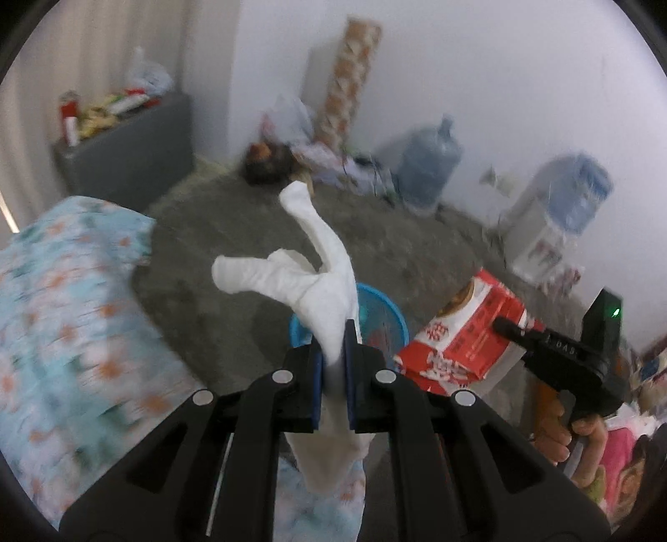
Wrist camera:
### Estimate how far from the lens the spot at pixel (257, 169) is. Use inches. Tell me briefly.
Estimated at 40.1 inches.

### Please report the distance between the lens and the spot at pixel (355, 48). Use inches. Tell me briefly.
It's about 32.2 inches away.

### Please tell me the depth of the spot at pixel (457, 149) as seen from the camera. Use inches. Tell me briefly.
Approximately 39.2 inches.

